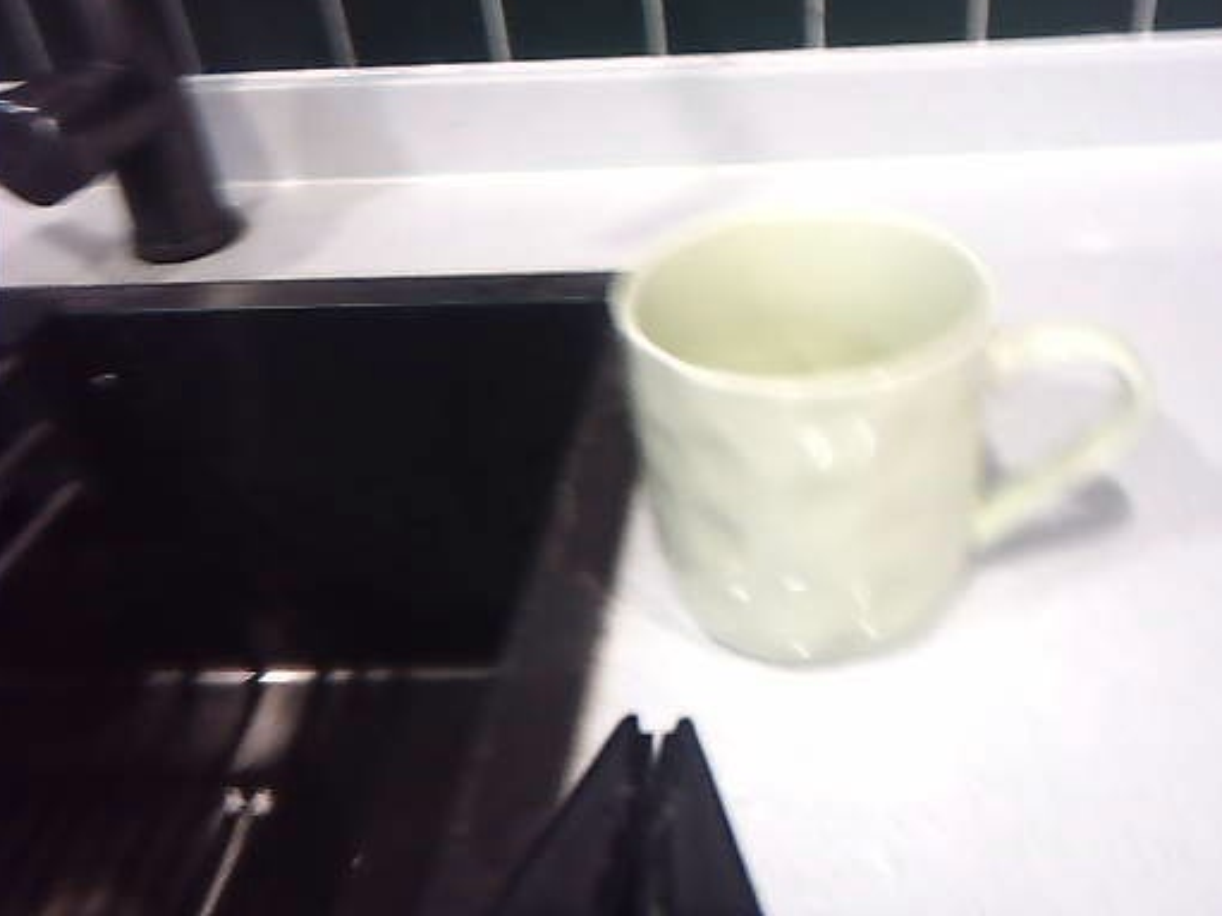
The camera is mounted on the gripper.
Which side of the faucet, right or left, should a spoon go if it must sit between the faucet and the mug in the picture? Return JSON. Answer: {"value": "right"}
If the faucet were spun around to face directly toward the mug, which side of the picture would it be facing, left or right? Return JSON. Answer: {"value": "right"}
Rotate this image 180 degrees: would the mug then appear higher than the faucet? Return JSON. Answer: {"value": "yes"}
If you index the photo as a matrix with rows counted from the top, does the mug sit in a later row than the faucet? Return JSON. Answer: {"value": "yes"}
